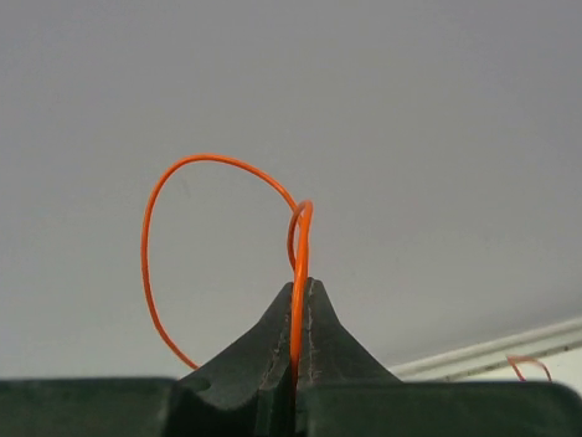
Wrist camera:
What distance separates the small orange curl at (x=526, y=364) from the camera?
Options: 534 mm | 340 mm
534 mm
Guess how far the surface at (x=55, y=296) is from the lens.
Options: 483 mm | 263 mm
483 mm
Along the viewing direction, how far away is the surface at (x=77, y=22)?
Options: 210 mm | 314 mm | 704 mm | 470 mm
314 mm
